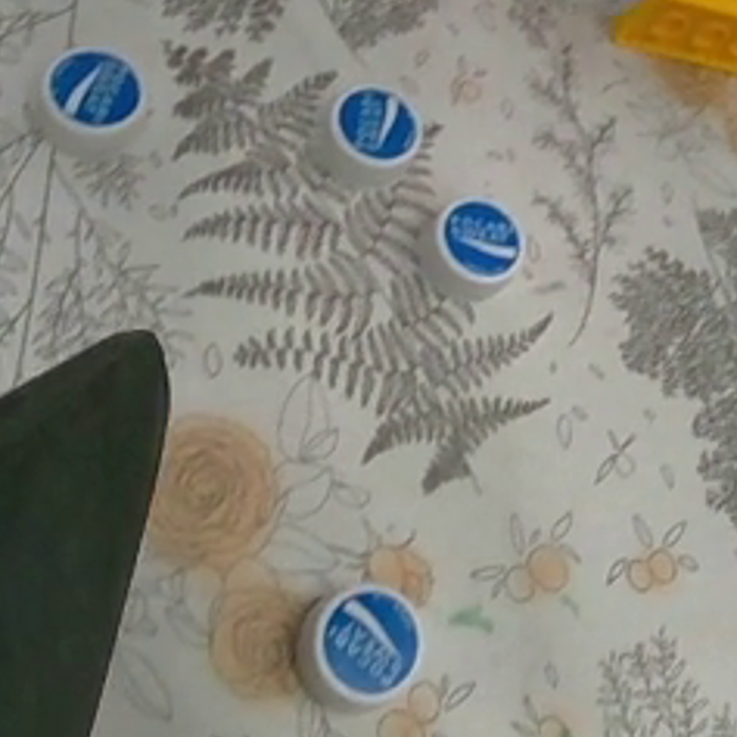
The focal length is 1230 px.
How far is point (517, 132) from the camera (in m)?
0.409
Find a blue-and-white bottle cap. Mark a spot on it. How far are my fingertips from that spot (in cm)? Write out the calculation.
Where the fingertips would meet: at (487, 360), depth ≈ 14.9 cm
Blue-and-white bottle cap: at (362, 632), depth ≈ 30.1 cm
Ahead = object depth − fingertip depth = 30.1 − 14.9 = 15.2 cm
Right of the fingertips ≈ -3.2 cm
Down from the fingertips ≈ 8.7 cm
Straight-line distance = √(ahead² + right² + down²) = √(15.2² + (-3.2)² + 8.7²) = 17.8 cm
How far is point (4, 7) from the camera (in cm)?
35.8
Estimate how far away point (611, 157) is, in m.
0.419
